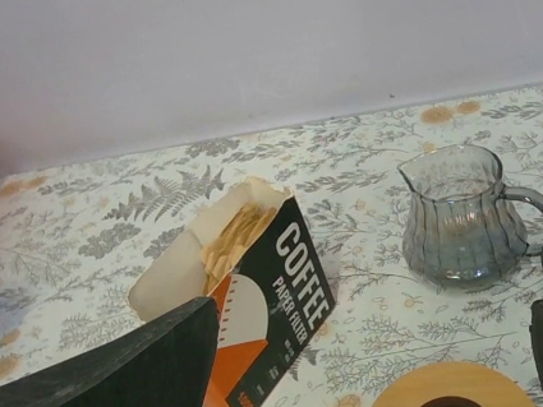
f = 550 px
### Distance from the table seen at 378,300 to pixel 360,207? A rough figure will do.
133mm

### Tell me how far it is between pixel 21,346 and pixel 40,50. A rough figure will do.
390mm

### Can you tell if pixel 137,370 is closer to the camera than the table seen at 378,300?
yes

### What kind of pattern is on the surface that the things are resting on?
A plant and leaf pattern

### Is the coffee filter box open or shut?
The coffee filter box is open.

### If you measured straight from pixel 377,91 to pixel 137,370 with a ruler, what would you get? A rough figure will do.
668mm

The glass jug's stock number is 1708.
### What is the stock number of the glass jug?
The glass jug's stock number is 1708.

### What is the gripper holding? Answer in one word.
Nothing

